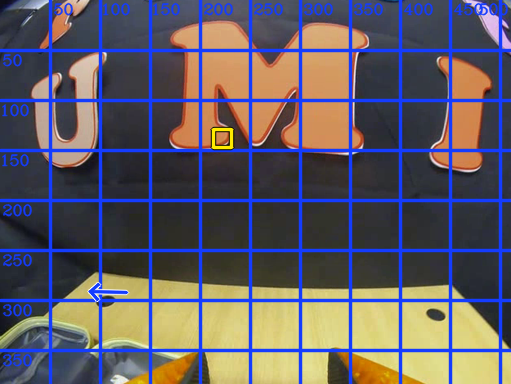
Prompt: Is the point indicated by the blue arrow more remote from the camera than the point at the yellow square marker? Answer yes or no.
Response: yes

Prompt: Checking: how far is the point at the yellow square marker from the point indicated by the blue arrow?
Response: 56.5 cm

